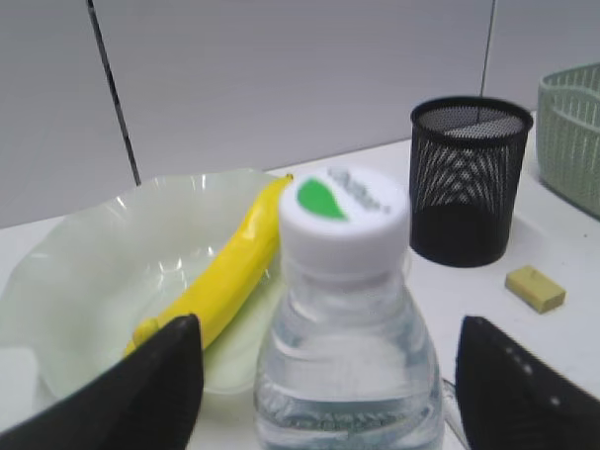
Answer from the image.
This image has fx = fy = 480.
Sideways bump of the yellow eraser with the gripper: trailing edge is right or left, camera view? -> Left
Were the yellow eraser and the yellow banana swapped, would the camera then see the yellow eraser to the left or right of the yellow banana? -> Left
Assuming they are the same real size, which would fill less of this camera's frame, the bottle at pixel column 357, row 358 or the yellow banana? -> The yellow banana
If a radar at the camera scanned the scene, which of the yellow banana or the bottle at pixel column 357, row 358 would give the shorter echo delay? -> The bottle
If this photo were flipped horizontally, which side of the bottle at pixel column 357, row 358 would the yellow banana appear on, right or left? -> Right
